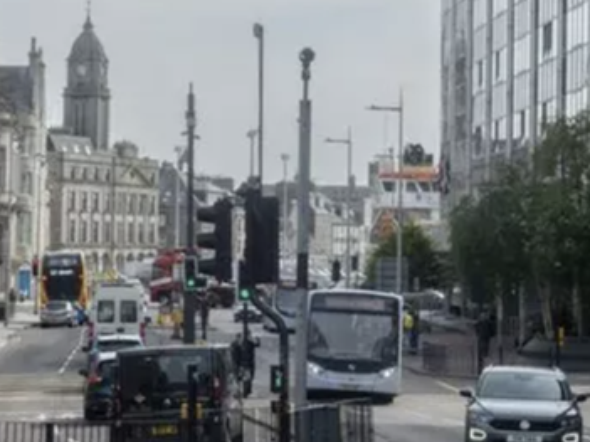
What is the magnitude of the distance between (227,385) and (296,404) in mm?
3719

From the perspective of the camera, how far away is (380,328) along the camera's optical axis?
5736 centimetres

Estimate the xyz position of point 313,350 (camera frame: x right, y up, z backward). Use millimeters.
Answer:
(453, -3181, -57447)

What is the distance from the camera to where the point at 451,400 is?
60313 millimetres

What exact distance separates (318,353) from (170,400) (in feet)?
68.5

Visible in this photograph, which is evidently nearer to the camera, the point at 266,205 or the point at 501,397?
the point at 266,205

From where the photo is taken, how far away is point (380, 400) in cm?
5752

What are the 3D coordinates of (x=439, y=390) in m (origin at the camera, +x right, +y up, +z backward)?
(4.08, -4.78, -65.98)

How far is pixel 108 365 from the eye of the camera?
44569 millimetres

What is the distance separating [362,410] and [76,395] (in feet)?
78.9

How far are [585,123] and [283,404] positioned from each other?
51.5 metres

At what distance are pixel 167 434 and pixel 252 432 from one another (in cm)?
962

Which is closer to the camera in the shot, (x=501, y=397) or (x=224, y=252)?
(x=224, y=252)

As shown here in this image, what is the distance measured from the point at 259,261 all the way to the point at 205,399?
7014mm

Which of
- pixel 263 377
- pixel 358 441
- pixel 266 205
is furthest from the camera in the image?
pixel 263 377

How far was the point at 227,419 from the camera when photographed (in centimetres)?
3468

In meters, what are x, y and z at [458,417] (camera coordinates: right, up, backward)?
(3.64, -4.39, -52.26)

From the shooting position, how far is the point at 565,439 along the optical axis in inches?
1375

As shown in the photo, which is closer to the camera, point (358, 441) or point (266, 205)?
point (266, 205)

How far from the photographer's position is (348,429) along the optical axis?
34.3 m

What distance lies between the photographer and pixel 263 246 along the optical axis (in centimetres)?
2848

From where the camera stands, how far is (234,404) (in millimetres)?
38651

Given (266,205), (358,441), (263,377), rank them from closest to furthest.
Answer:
(266,205) < (358,441) < (263,377)
